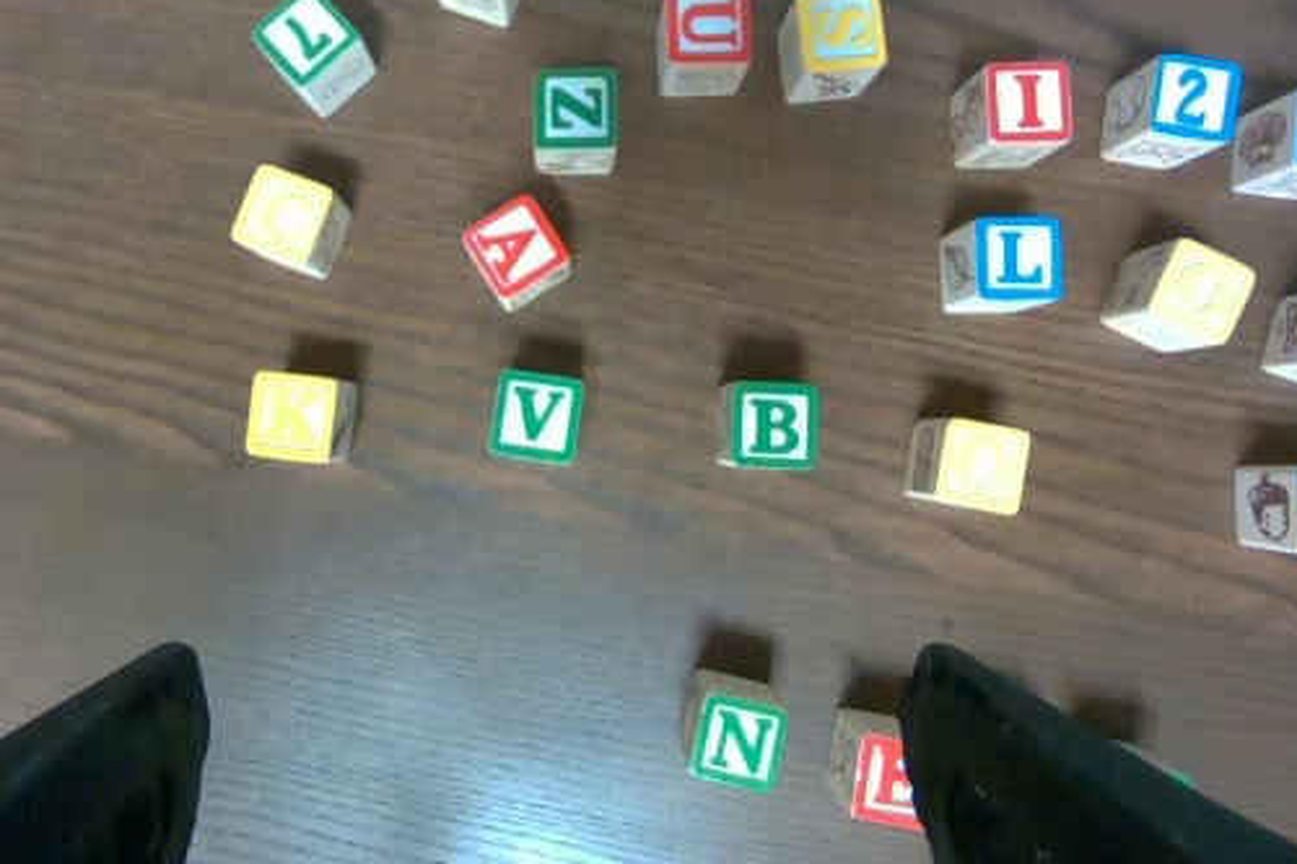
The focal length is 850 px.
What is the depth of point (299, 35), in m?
0.306
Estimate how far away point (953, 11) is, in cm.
33.2
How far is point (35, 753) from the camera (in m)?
0.071
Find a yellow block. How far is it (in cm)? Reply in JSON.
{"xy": [841, 22], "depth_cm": 30.2}
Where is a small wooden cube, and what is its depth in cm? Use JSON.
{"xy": [1010, 107], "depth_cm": 30.0}
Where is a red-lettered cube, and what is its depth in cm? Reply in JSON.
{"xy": [520, 252], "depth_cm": 30.0}
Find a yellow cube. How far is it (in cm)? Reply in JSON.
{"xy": [968, 457], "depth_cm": 29.4}
